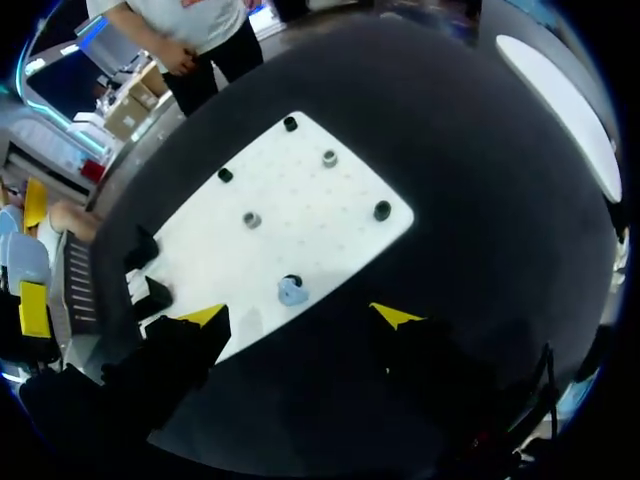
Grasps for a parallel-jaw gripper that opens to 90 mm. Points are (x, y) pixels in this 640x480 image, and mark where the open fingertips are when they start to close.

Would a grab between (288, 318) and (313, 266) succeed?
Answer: Yes

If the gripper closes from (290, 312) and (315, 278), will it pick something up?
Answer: Yes

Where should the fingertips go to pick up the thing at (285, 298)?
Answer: [[286, 314], [315, 273]]

